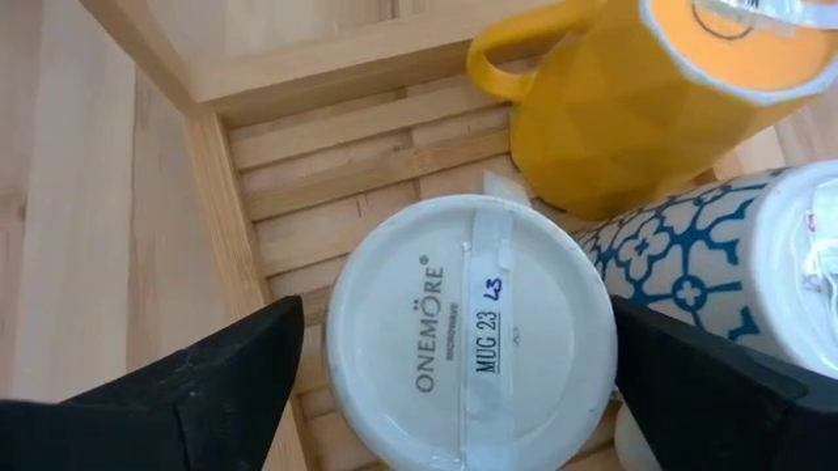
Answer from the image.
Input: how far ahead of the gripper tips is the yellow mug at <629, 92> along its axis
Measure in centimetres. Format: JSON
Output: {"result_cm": 5.2}
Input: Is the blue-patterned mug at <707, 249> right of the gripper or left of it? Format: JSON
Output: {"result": "right"}
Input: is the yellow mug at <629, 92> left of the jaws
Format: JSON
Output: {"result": false}
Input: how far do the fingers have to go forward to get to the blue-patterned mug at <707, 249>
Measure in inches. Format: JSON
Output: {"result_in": 0.4}
